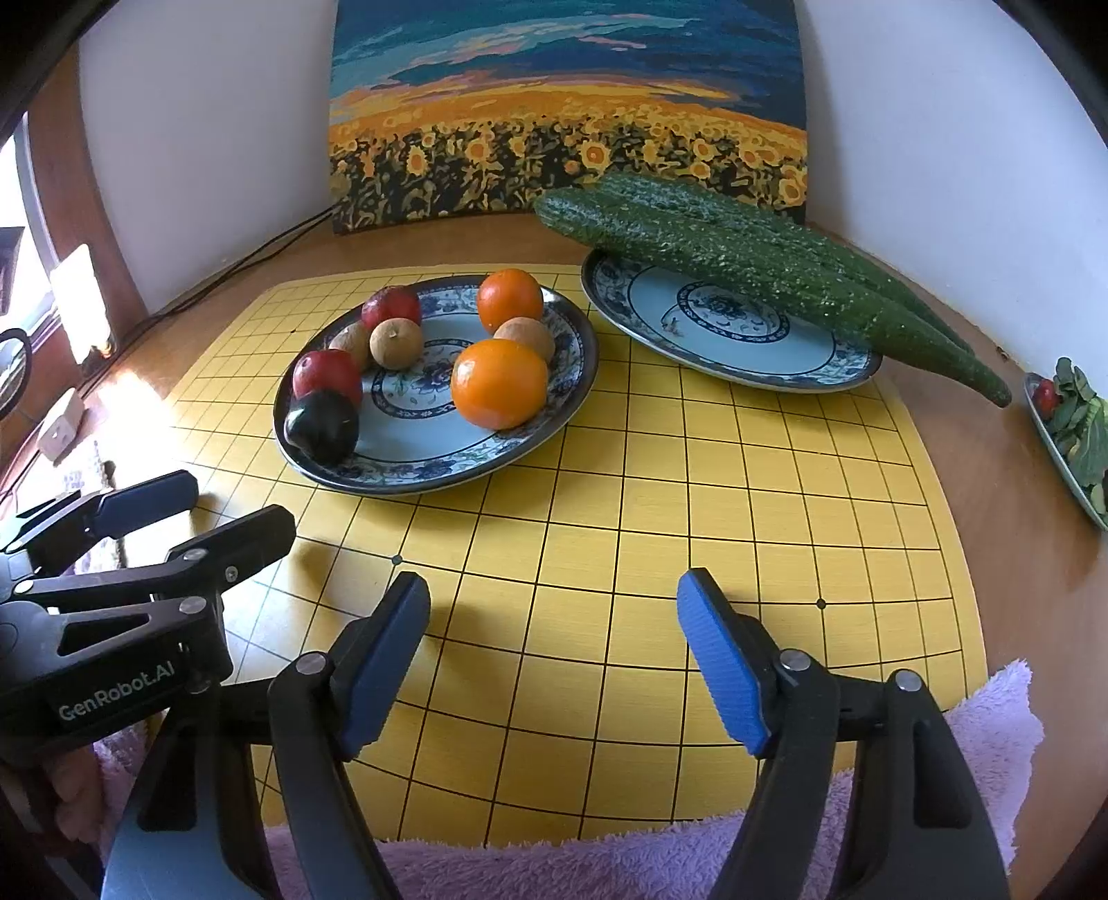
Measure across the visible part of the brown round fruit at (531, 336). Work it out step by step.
True size ~ 2.3 cm
Endpoints: (504, 322), (555, 348)
Size in the image = sqrt((555 - 504)**2 + (348 - 322)**2) = 57 px
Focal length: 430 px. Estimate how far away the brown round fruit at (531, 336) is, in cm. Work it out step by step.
Distance = focal length * true size / size in the image = 430 * 2.3 / 57 = 17.4 cm
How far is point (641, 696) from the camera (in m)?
0.103
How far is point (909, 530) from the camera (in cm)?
12.8
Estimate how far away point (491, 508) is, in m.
0.144
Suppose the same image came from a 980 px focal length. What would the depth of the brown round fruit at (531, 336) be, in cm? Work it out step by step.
Distance = focal length * true size / size in the image = 980 * 2.3 / 57 = 39.5 cm
